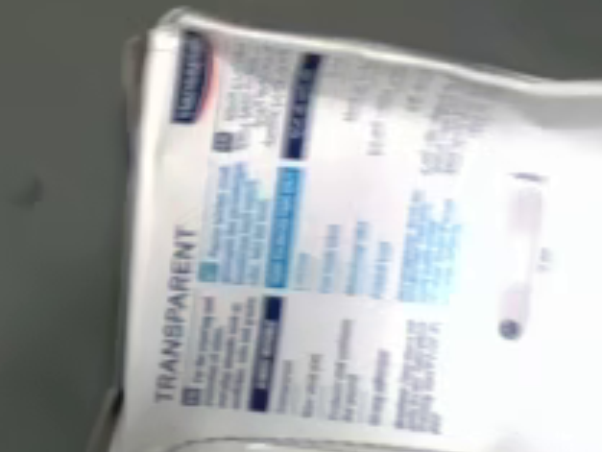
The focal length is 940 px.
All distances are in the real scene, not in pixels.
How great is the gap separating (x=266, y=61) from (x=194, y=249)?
35 mm

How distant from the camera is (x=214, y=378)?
0.171 metres

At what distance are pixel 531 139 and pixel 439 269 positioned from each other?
2.7cm

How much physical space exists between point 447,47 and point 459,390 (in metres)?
0.061

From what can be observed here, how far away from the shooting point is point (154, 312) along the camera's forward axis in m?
0.169

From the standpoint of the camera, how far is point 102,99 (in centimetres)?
16.3

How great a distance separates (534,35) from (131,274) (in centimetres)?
8.2

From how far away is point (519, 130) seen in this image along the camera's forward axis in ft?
0.553

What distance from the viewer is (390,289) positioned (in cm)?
17.0

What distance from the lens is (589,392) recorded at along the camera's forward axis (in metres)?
0.174

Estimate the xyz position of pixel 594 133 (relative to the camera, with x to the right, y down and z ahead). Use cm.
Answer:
(5.0, -1.6, 17.0)

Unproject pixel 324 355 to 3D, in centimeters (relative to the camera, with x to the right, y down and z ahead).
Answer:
(0.4, 2.3, 17.1)

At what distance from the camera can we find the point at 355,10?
0.164 metres

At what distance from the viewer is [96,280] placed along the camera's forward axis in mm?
167

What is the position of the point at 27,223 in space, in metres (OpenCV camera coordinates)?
(-0.050, -0.001, 0.165)

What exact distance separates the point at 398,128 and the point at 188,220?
0.040 meters

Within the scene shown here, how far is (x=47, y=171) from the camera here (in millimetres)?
164
